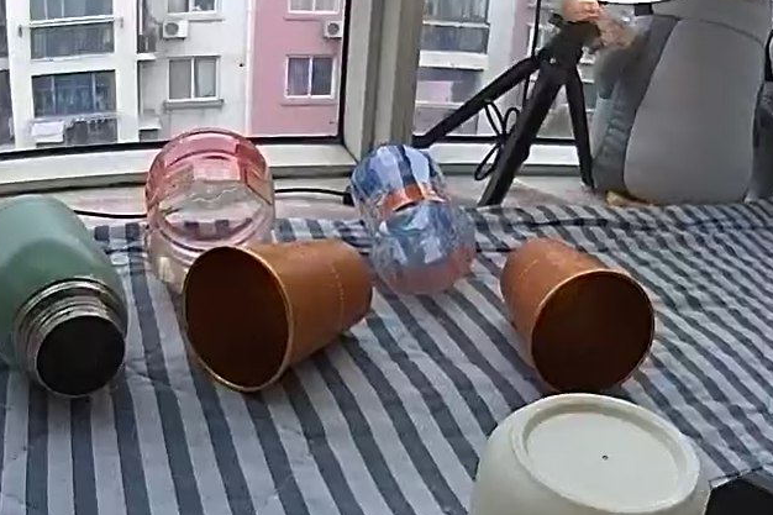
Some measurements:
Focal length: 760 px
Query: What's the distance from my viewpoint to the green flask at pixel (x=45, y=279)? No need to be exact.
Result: 35 centimetres.
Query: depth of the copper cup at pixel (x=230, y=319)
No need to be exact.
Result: 40 centimetres.
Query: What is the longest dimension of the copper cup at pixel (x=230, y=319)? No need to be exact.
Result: 10 centimetres.
